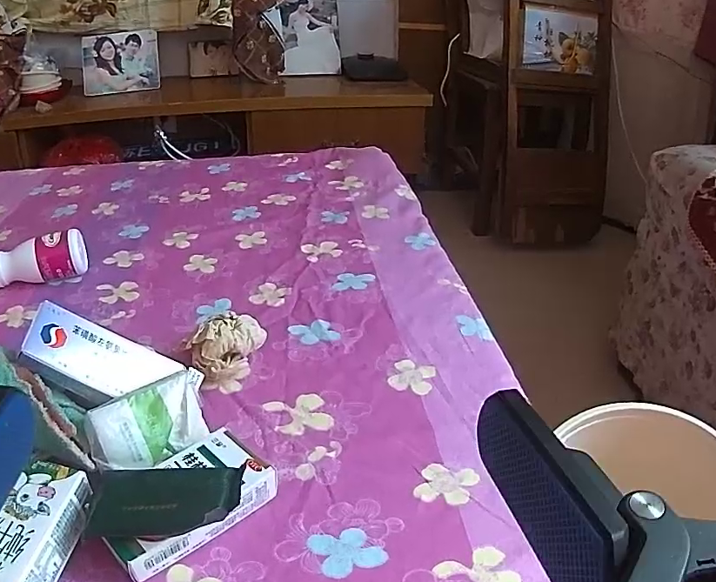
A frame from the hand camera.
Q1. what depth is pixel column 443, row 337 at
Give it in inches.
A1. 18.4 in

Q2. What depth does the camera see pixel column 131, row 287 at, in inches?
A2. 19.8 in

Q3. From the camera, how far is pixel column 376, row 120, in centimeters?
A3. 153.5 cm

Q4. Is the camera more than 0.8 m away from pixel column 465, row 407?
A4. no

